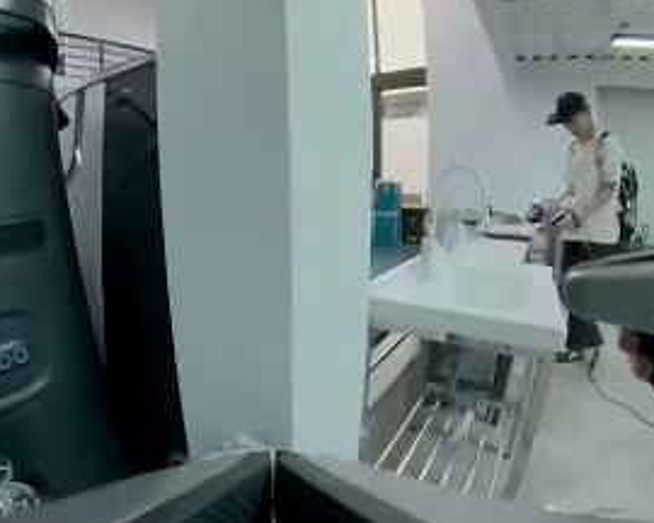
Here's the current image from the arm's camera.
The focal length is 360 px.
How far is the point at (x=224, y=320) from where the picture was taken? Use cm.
46.3 cm.
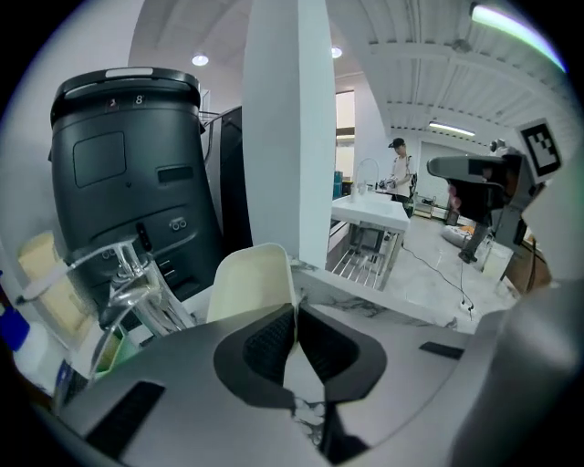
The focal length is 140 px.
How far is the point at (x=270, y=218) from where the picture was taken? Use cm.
42.8 cm.
